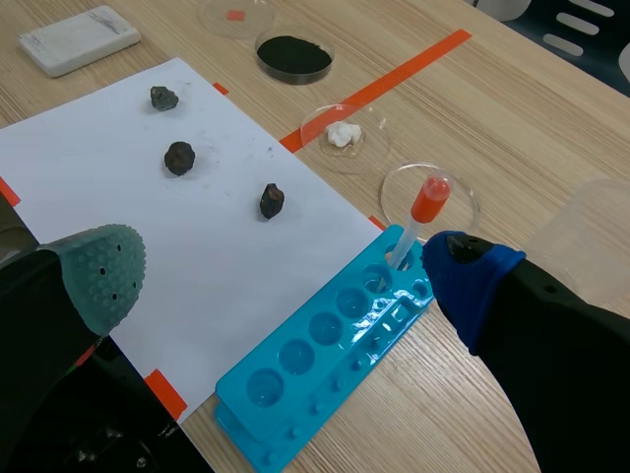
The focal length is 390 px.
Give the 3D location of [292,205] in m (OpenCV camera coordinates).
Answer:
(-0.025, -0.025, 0.334)

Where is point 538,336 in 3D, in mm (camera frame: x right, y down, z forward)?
(44, 21, 78)

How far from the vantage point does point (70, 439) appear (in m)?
0.226

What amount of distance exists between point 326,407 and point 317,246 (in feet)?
0.449

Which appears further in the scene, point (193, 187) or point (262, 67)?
point (262, 67)

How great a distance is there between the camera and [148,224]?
309 millimetres

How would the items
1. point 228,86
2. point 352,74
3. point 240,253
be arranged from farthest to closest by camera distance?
point 352,74
point 228,86
point 240,253

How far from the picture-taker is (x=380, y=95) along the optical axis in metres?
0.421

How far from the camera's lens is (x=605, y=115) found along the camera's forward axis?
1.476ft

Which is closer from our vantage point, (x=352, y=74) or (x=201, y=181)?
(x=201, y=181)

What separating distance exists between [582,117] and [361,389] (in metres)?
0.409

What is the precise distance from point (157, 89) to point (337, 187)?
0.632ft

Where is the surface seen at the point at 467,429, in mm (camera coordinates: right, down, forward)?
(100, 133, 261)

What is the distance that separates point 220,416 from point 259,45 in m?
0.385

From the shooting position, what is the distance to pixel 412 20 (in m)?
0.504

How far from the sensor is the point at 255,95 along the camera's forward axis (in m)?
0.398

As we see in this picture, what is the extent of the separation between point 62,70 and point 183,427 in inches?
13.90

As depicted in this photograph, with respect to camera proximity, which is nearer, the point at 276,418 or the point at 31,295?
the point at 31,295

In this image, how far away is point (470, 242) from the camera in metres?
0.101

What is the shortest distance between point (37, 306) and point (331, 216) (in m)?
0.266

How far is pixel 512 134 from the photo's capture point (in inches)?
16.33

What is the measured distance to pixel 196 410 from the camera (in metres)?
0.247

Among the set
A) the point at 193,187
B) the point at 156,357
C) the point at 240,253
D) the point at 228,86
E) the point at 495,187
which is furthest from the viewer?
the point at 228,86
